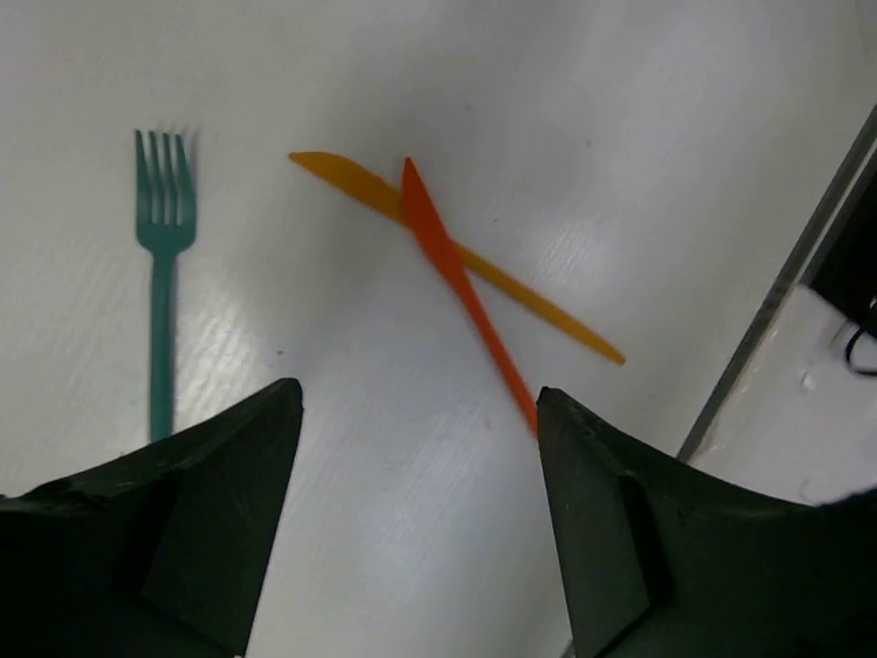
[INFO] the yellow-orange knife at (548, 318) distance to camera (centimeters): 26.8
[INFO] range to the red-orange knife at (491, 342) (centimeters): 26.1
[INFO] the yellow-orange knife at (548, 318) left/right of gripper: right
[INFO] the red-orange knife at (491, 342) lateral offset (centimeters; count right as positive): +3.1
